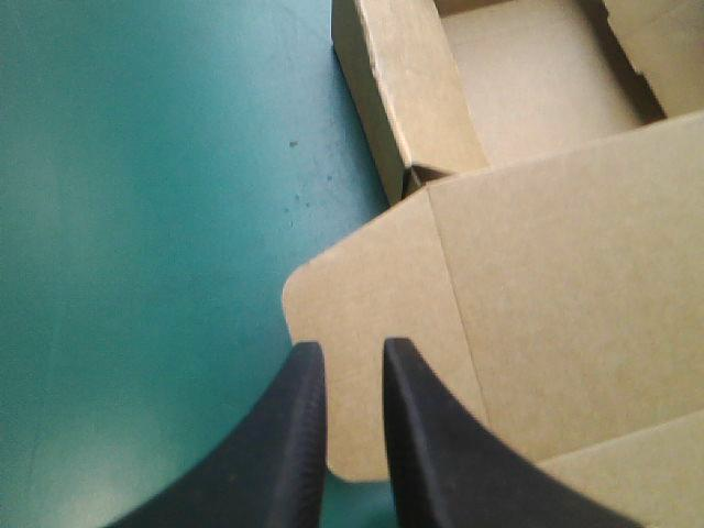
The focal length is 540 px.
Question: Between the spot at (17,78) and the spot at (22,385), which is further from where the shot was taken? Answer in JSON.
Answer: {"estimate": "spot at (17,78)"}

Question: Which one is more in the foreground, the spot at (215,470) or the spot at (59,107)? Answer in JSON.
Answer: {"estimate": "spot at (215,470)"}

Question: Depth to the spot at (462,17), please. Report lengths in cm. Answer in JSON.
Answer: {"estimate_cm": 46.5}

Question: Find the distance between the spot at (317,432) and the spot at (17,78). Report lengths in cm. Answer in JSON.
Answer: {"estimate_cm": 46.6}

Question: How far from the camera would you say the spot at (317,432) is, in cm? Answer in JSON.
Answer: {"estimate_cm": 9.7}

Question: From this vantage point, how far off is the spot at (483,42), in cm? Answer in JSON.
Answer: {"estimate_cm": 45.7}

